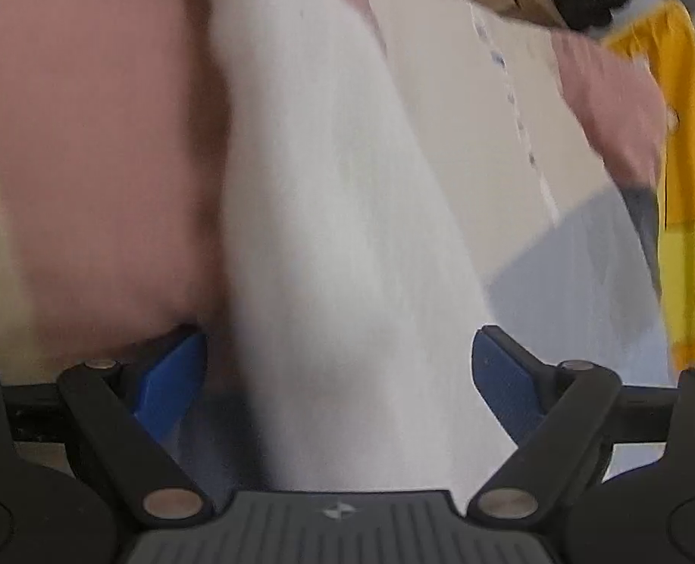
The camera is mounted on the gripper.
At what distance from the camera does pixel (x=205, y=116) appear (m)? Roughly is fine. Use a full sentence.
=> The estimated depth of pixel (x=205, y=116) from the camera is 0.16m.
depth from camera for pixel (x=279, y=155)
Answer in m. Roughly is fine. Use a full sentence.
=> Pixel (x=279, y=155) sits 0.16m from the camera.
By what amount is pixel (x=309, y=375) deeper than pixel (x=82, y=68) (m)? Roughly is fine. Use a full sentence.
=> Behind pixel (x=82, y=68), at a greater camera distance, sits pixel (x=309, y=375), by 0.03m.
What's the range from the camera to pixel (x=57, y=323) (m)? Roughly is fine. Use a full sentence.
=> Along the camera's viewing axis, pixel (x=57, y=323) is 0.12m out.
So how far away from us is pixel (x=208, y=258) in this picture (m)? Roughly is fine. Use a full sentence.
=> The distance from the camera to pixel (x=208, y=258) is 0.15m.
What's the camera depth reading for pixel (x=172, y=302) (m)? Roughly is fine. Use a full sentence.
=> The range from the camera to pixel (x=172, y=302) is 0.14m.
Measure how far pixel (x=57, y=323) and pixel (x=205, y=116) are from each other. Answer in m. Roughly is fine. Use a full sentence.
=> The segment joining pixel (x=57, y=323) and pixel (x=205, y=116) has a length of 0.08m.
